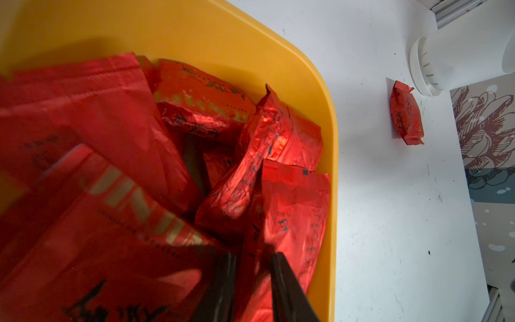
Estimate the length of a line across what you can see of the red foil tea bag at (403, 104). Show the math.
Real span: about 10.2 cm
Endpoints: (398, 81), (412, 144)
Span in the image = sqrt((412 - 398)^2 + (144 - 81)^2) = 65 px
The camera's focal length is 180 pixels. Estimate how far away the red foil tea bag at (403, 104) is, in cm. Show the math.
Depth = focal length * real span / span in the image = 180 * 10.2 / 65 = 28.2 cm
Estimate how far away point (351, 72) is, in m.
0.265
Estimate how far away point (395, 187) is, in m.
0.288
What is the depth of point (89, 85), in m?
0.069
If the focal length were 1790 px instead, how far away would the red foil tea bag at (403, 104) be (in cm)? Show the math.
Depth = focal length * real span / span in the image = 1790 * 10.2 / 65 = 280.9 cm
